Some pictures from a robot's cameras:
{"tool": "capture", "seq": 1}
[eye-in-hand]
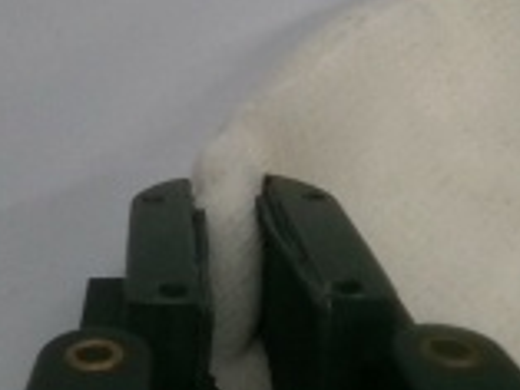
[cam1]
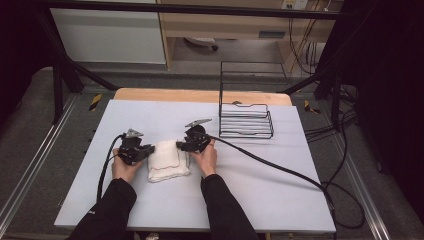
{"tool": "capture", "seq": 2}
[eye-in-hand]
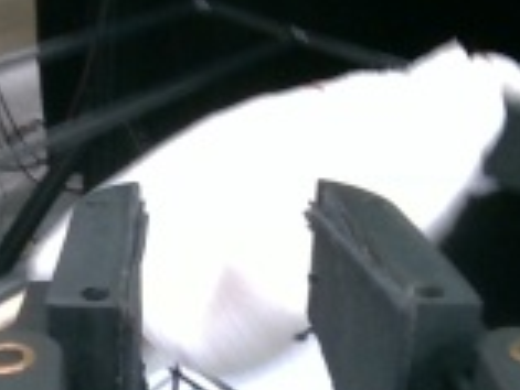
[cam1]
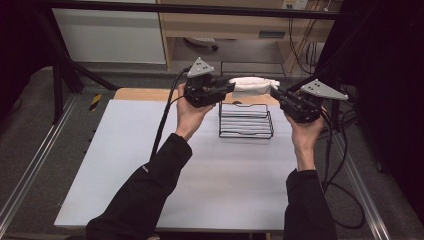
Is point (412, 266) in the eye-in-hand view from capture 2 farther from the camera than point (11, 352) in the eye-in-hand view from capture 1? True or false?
false
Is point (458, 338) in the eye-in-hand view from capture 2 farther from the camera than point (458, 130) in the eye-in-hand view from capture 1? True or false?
false
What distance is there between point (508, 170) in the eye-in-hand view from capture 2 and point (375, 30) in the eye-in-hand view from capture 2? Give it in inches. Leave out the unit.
43.5
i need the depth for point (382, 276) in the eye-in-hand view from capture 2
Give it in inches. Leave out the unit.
3.3
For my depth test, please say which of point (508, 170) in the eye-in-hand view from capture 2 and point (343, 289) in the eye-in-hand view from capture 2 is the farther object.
point (508, 170) in the eye-in-hand view from capture 2
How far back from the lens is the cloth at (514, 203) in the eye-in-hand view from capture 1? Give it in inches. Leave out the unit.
4.2
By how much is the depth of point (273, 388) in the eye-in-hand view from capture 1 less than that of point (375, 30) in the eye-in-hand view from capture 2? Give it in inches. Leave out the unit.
46.1
